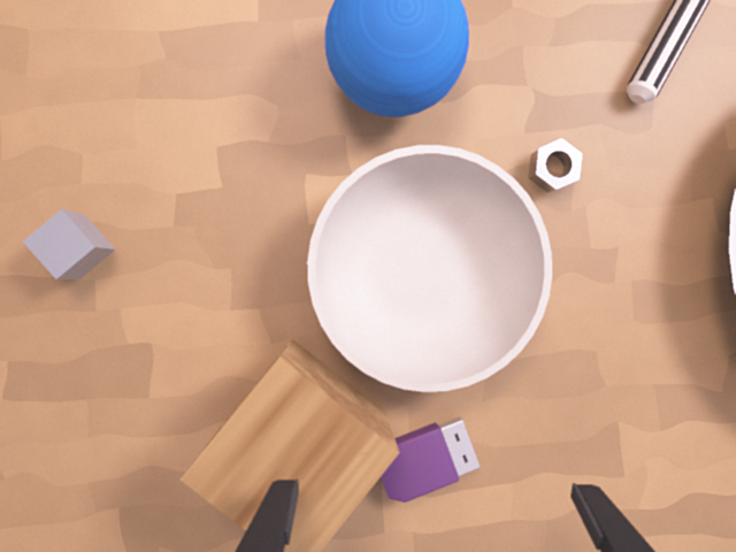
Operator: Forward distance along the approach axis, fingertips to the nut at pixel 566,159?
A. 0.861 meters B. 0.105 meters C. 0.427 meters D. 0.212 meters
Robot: B
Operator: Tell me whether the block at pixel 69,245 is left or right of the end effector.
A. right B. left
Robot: B
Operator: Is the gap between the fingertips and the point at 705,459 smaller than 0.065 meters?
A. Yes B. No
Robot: B
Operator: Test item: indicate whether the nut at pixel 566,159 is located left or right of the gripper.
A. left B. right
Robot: B
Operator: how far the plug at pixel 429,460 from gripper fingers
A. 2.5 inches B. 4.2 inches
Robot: A
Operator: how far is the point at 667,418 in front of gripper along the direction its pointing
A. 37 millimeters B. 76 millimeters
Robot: B
